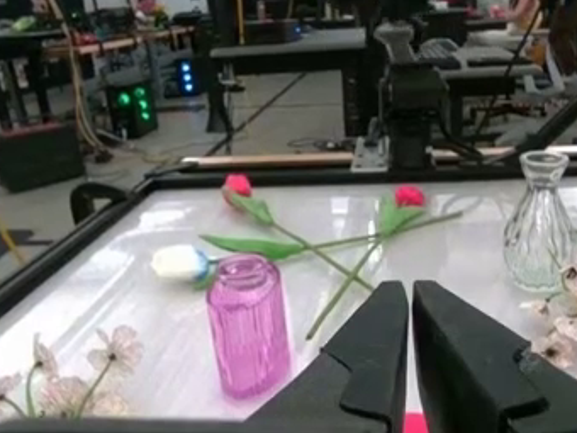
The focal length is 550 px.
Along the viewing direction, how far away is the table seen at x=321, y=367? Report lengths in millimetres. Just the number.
70
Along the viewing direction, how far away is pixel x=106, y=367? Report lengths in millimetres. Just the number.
363
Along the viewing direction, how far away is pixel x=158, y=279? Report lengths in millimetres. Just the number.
545
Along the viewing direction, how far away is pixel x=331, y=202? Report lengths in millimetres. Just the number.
700
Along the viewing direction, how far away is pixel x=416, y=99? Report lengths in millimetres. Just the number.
699
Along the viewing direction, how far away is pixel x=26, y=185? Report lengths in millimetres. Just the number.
4081
